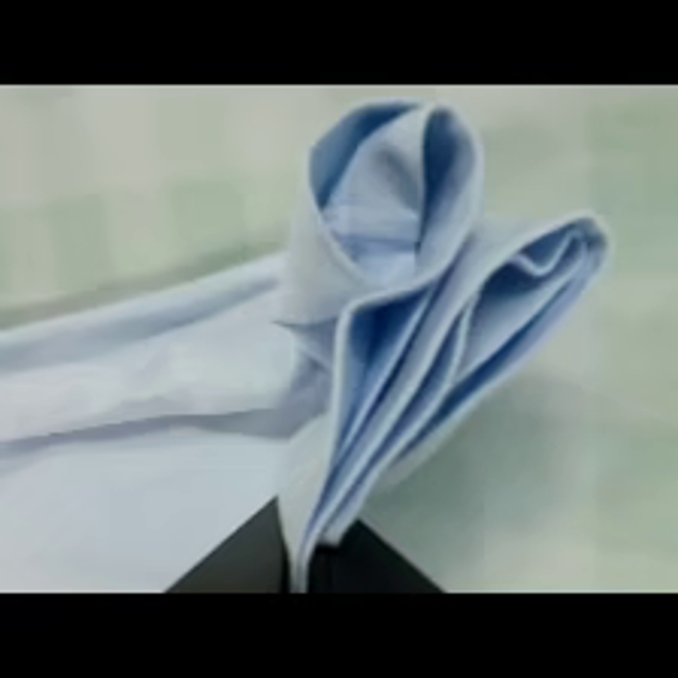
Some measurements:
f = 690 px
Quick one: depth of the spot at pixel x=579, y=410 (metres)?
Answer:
0.213 metres
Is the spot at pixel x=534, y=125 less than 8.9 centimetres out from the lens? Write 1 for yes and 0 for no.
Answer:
0
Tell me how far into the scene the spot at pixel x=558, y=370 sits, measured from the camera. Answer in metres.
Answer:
0.215 metres
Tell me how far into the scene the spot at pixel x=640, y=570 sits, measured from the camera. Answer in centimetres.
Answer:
21.0 centimetres
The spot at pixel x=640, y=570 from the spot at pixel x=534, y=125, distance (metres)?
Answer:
0.137 metres
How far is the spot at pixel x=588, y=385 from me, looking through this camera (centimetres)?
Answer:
21.0 centimetres
